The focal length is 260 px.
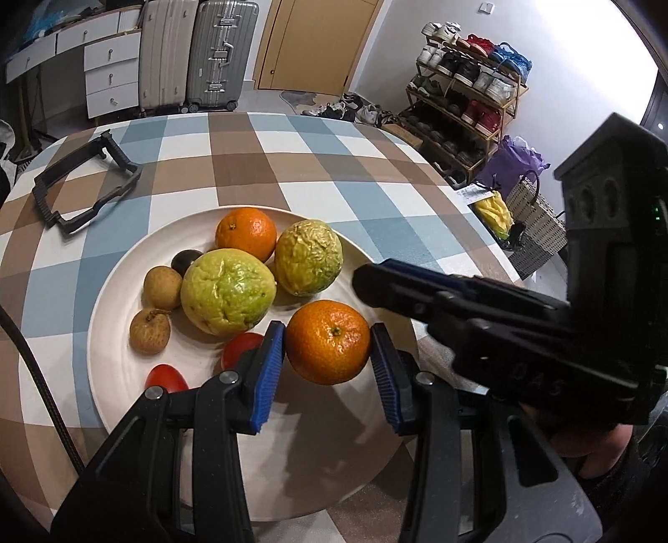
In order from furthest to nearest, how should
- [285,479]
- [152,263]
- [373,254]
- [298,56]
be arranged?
[298,56] → [373,254] → [152,263] → [285,479]

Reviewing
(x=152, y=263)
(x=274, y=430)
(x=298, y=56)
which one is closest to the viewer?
(x=274, y=430)

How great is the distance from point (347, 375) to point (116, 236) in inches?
8.00

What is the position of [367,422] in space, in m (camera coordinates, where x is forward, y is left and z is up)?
(0.130, -0.024, -0.096)

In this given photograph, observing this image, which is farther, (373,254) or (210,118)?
(210,118)

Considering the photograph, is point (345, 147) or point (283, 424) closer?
point (283, 424)

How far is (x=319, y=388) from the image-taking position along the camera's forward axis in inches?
5.55

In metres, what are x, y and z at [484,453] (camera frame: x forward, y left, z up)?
(0.049, -0.047, -0.057)

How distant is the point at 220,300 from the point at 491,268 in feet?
1.028

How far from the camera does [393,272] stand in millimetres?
117

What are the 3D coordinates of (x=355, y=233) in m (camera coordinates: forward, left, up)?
(0.240, -0.027, 0.027)

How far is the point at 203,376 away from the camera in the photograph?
4.88 inches

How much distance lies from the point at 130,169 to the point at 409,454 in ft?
1.116

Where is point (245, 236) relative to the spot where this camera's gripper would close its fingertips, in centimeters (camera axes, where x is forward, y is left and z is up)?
(1.9, 4.9, 5.0)

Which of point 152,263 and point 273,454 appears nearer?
point 273,454

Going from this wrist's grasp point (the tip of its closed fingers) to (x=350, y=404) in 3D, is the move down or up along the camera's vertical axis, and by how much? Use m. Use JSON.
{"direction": "down", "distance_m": 0.052}

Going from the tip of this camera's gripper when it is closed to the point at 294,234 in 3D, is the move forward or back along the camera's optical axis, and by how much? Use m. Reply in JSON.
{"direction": "forward", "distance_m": 0.022}

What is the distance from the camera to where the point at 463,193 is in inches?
28.95

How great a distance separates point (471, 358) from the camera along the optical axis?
2.89 inches

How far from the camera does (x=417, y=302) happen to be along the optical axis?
0.339 ft

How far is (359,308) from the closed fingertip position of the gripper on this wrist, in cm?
5.7

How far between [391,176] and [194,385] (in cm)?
33.6

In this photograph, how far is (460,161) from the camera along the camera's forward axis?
1257mm

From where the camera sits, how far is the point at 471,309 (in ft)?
0.266

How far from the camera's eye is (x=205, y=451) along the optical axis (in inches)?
1.76

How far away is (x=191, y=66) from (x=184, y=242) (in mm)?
1520

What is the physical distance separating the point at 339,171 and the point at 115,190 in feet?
0.824
